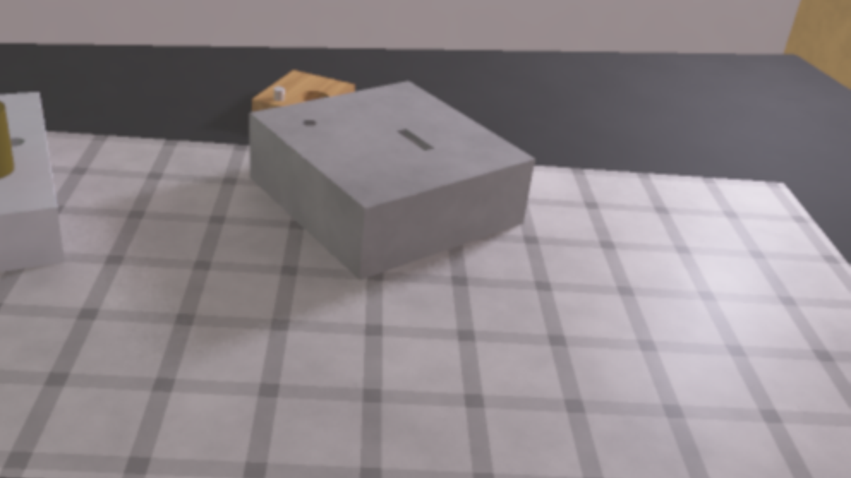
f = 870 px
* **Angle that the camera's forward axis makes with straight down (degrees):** 57°
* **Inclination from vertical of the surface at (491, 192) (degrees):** 0°
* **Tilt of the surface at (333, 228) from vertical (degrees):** 0°
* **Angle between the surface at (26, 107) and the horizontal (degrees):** 0°
